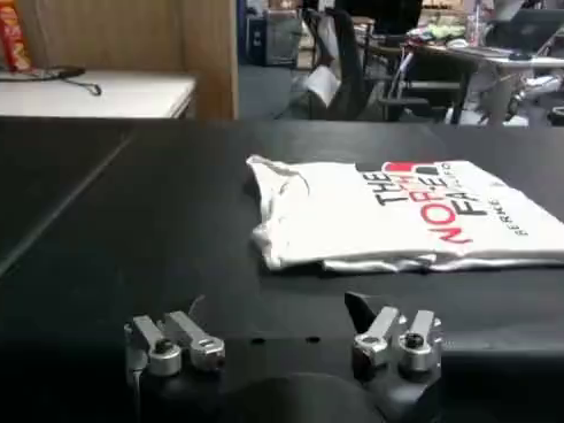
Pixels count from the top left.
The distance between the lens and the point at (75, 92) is 984 mm.
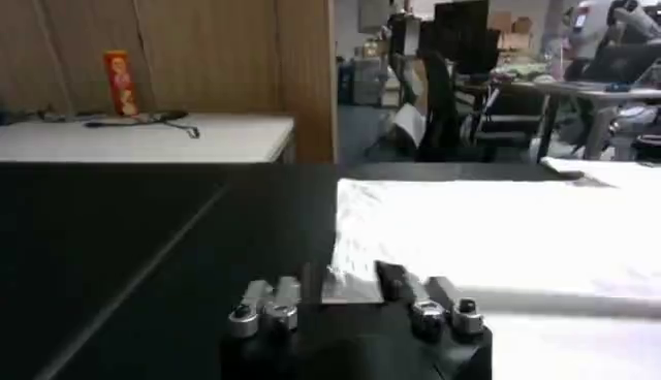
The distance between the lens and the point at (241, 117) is 1146 mm.
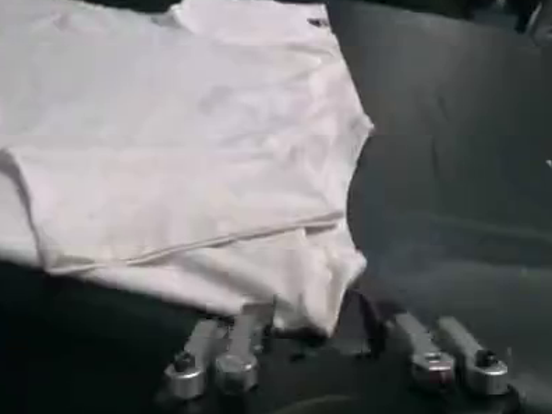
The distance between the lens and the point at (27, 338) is 240 mm.
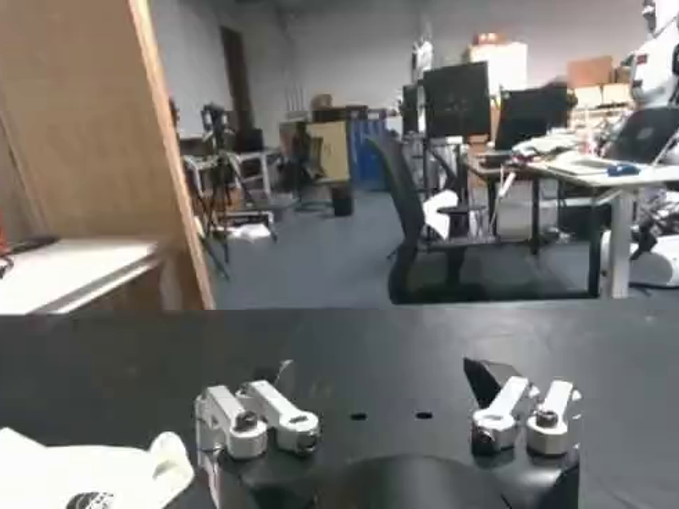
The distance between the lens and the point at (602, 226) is 2229 mm.
